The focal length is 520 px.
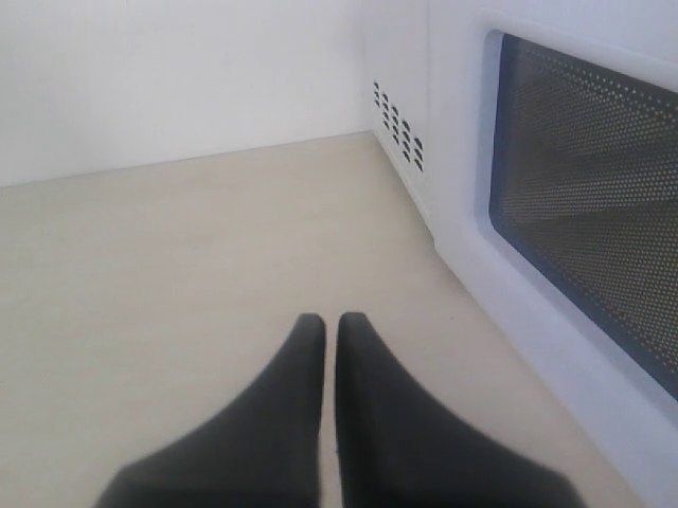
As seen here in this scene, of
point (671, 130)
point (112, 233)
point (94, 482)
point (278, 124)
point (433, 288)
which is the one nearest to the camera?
point (671, 130)

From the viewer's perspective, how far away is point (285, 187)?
0.496m

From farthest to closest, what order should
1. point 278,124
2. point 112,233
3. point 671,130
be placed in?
point 278,124 > point 112,233 > point 671,130

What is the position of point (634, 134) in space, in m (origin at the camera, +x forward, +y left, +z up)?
(0.178, -0.100, 0.032)

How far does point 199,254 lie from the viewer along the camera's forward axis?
0.416 metres

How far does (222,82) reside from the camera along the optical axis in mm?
539

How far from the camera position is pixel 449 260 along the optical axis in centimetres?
35.5

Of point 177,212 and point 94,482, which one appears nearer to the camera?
point 94,482

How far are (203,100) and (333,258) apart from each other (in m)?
0.263

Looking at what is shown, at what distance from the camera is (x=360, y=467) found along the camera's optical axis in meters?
0.070

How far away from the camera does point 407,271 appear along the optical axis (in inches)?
14.15

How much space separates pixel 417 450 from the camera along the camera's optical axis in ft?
0.209

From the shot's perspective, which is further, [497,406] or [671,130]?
[497,406]

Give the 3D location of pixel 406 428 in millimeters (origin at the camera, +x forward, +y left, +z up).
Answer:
(70, -9, -27)

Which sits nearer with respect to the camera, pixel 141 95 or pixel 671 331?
pixel 671 331

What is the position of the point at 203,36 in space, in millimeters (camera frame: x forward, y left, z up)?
(512, 130, 190)

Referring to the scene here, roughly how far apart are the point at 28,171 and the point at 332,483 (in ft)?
1.635

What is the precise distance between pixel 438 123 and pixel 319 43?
0.261m

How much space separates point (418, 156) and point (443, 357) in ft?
0.528

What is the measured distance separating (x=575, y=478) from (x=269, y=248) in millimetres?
258

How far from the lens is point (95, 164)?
57.1 cm

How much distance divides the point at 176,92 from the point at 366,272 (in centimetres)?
30.5

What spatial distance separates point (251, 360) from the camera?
308mm
